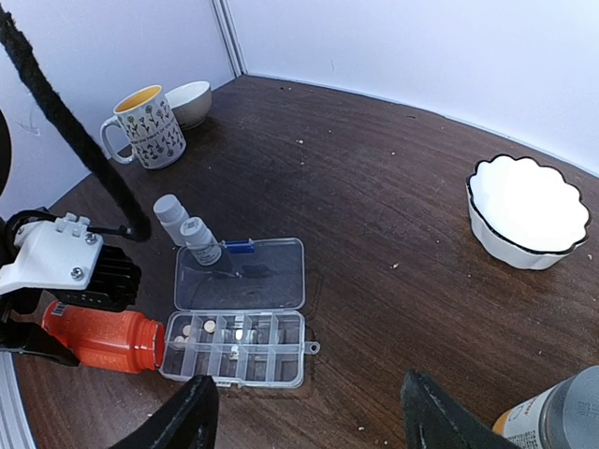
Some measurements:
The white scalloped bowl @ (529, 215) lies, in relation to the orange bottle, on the right side of it in the image.
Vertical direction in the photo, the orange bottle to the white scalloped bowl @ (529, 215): up.
